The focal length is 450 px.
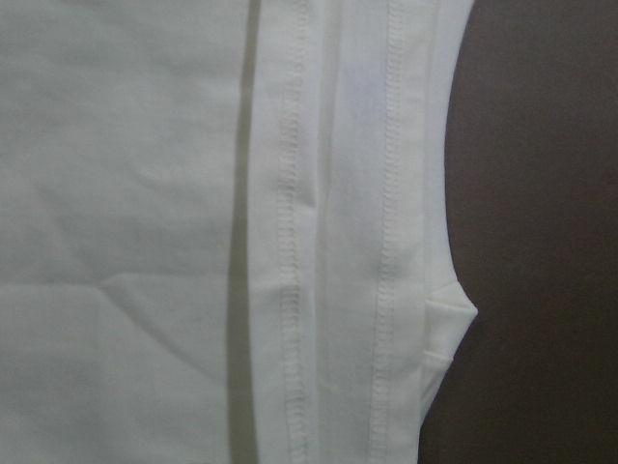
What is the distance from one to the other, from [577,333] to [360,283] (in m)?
0.10

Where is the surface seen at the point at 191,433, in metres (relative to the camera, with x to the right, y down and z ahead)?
(-0.044, 0.076, 0.167)

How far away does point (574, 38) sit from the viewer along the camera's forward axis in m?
0.22

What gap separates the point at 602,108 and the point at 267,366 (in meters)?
0.20

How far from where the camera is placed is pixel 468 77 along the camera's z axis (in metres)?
0.20

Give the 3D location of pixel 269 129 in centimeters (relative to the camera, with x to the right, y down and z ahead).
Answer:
(-1.6, -4.1, 18.2)

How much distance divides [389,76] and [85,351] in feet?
0.54

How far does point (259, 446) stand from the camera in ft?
0.56

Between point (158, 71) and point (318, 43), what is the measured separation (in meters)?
0.07

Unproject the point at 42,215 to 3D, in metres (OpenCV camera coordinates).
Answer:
(-0.100, -0.006, 0.166)

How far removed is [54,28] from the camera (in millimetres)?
174

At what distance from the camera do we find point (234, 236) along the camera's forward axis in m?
0.18

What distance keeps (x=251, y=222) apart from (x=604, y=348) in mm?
169

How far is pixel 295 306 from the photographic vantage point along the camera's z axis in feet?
0.58

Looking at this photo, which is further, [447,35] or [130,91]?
[447,35]

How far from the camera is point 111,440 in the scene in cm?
16.3

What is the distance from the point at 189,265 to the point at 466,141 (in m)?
0.13

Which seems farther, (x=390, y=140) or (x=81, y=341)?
(x=390, y=140)

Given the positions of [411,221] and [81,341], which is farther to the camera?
[411,221]

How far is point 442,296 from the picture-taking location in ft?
0.62

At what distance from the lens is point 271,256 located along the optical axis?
0.585 ft
